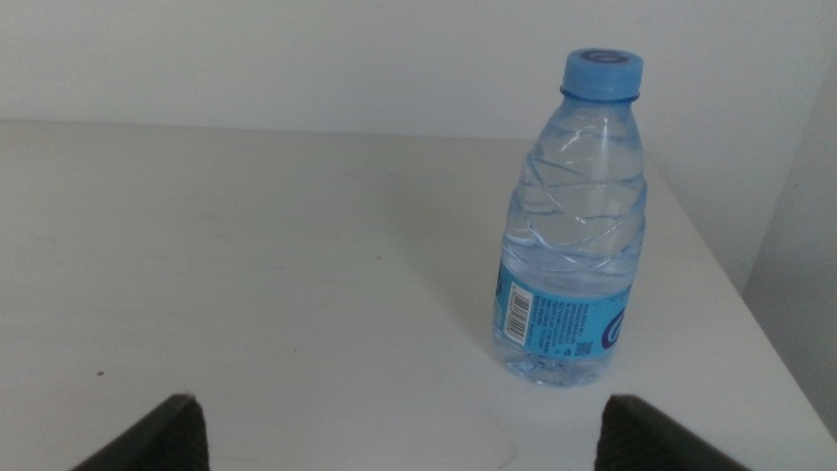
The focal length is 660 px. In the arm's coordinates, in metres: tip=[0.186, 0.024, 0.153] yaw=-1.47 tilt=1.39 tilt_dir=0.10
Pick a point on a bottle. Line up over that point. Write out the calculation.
Bottle: pixel (576, 218)
Where the gripper would land: below the image
Gap right in the image ~ 0.085 m
Gap up in the image ~ 0.178 m
Image right, in the arm's axes = (cos(yaw), sin(yaw)) = (cos(-1.47), sin(-1.47)) = (0.101, -0.995)
Image up, in the arm's axes = (-sin(yaw), cos(yaw)) = (0.995, 0.101)
Move = gap right * image right + gap up * image up = 0.085 * (0.101, -0.995) + 0.178 * (0.995, 0.101) = (0.186, -0.067) m
Target = tip + move = (0.186, 0.024) + (0.186, -0.067) = (0.372, -0.043) m
Distance to move = sqrt(0.186**2 + (-0.067)**2) = 0.198 m
Lined up before the move (within 0.02 m)? 0.198 >= 0.02, so no
